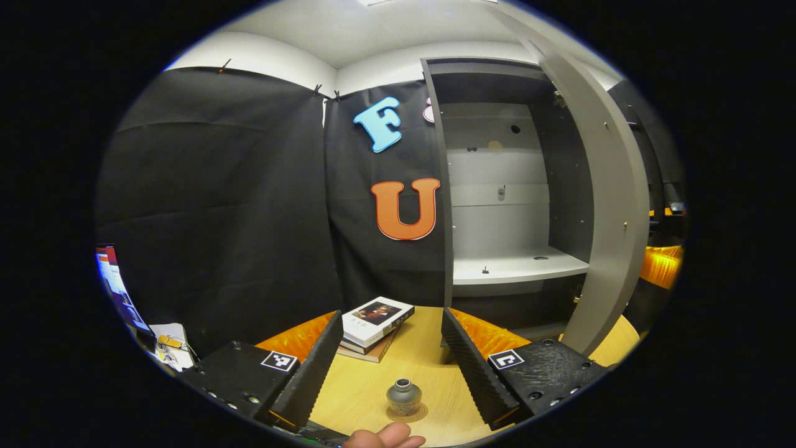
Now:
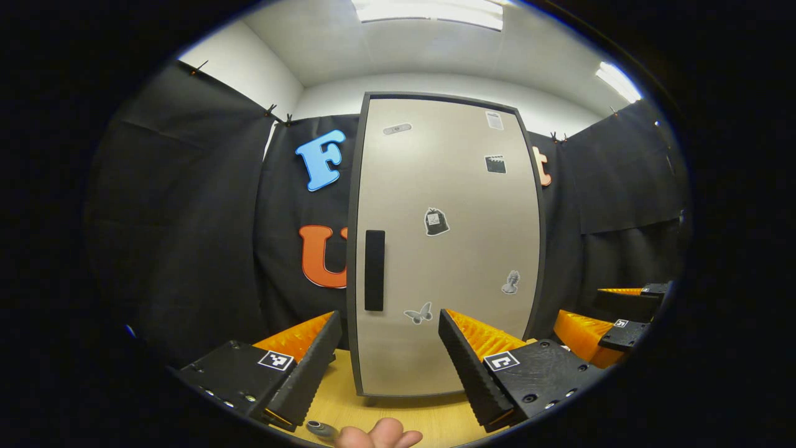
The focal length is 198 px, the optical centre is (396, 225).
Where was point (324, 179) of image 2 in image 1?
[387, 140]
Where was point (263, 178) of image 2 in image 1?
[326, 148]
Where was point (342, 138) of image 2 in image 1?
[396, 103]
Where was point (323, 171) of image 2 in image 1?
[384, 133]
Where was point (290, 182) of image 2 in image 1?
[355, 148]
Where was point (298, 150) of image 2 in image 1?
[356, 119]
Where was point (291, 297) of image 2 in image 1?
[368, 255]
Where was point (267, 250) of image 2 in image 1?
[341, 212]
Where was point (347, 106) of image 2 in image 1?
[389, 76]
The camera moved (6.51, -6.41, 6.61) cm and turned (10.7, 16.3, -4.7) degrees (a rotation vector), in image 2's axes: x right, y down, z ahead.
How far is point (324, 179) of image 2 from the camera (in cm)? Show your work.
Match in image 1: (387, 140)
Lens distortion: too large to triangulate
Depth ≈ 87.4 cm
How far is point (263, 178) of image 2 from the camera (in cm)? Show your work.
Match in image 1: (326, 148)
Lens distortion: too large to triangulate
Depth ≈ 78.0 cm
